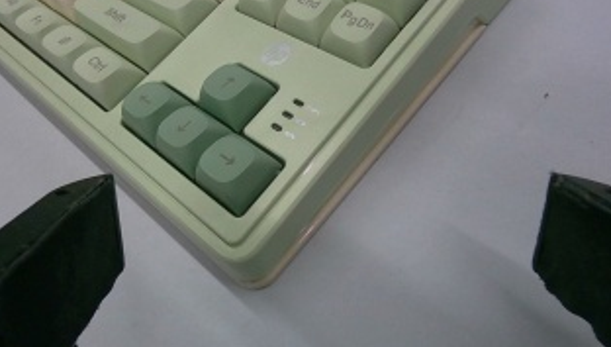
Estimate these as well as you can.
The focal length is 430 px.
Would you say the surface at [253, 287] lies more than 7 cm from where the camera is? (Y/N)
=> Y
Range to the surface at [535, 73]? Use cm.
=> Roughly 14.6 cm from the viewpoint.
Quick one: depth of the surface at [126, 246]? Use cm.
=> Depth: 13.7 cm.
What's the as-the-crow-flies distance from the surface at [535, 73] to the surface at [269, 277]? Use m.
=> Looks like 0.111 m.
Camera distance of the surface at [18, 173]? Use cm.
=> The surface at [18, 173] sits about 16.0 cm away.
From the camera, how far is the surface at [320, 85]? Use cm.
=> 12.5 cm from the camera.
